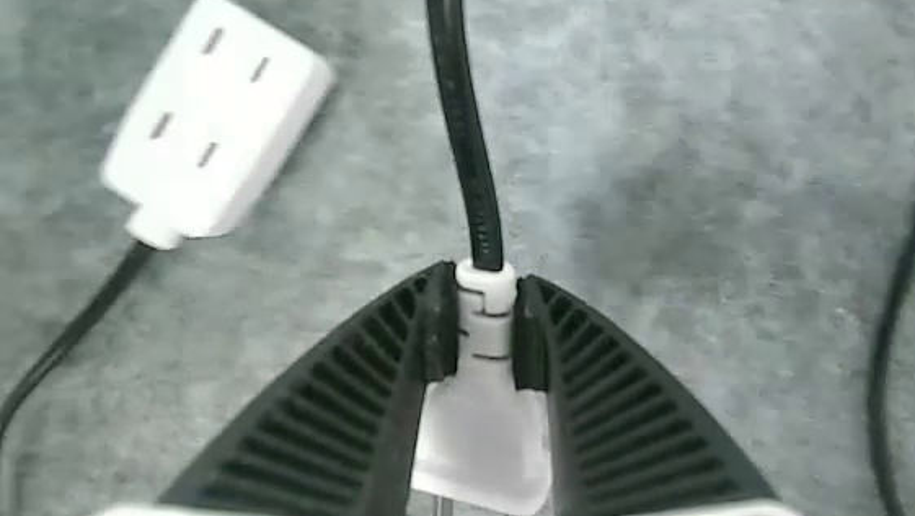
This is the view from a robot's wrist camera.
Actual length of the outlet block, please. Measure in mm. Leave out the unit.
59
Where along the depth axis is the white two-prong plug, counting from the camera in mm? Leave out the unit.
137
